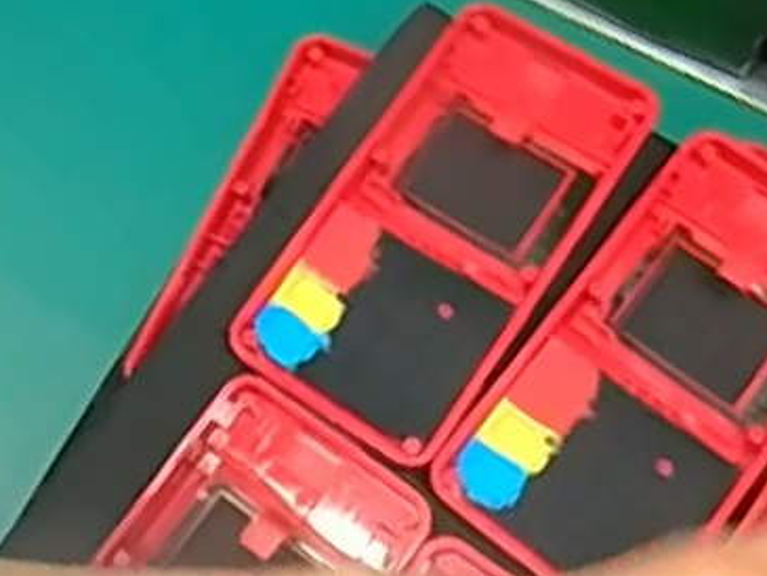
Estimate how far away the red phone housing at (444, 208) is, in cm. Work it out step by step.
Edges: (580, 50), (319, 416)
Physical span ~ 12.0 cm
Span in pixels = sqrt((580 - 319)**2 + (416 - 50)**2) = 450 px
Focal length ~ 1380 px
Distance = focal length * physical span / span in pixels = 1380 * 12.0 / 450 = 36.8 cm
